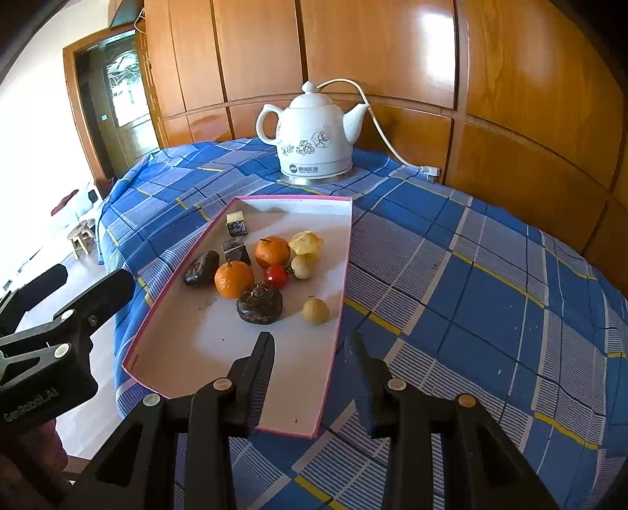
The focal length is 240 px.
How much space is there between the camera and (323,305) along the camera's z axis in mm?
215

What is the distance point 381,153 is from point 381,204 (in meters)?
0.236

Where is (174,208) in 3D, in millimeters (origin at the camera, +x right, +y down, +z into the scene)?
(-268, -129, 416)

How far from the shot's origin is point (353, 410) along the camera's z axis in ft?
0.549

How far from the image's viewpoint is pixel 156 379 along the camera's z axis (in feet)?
0.610

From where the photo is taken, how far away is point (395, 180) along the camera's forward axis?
43.1 centimetres

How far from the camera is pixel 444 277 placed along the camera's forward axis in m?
0.260

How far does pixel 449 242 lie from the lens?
0.301 metres

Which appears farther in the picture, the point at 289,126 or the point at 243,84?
the point at 243,84

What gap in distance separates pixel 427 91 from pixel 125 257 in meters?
0.653

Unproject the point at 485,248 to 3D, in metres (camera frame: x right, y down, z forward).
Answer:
(0.265, -0.037, 0.290)

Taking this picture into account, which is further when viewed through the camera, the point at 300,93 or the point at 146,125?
the point at 146,125

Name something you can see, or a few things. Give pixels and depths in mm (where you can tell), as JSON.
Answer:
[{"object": "pink-rimmed tray", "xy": [340, 275]}, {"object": "small yellow fruit", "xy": [315, 311], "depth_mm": 212}, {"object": "white kettle", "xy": [312, 137], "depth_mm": 371}, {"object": "red tomato", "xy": [276, 275], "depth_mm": 243}]

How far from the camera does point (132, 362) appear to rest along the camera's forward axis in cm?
17.8

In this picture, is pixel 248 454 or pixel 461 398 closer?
pixel 461 398

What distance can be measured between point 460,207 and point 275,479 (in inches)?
18.51

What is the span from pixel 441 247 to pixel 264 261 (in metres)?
0.235

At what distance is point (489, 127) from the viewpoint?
30.1cm
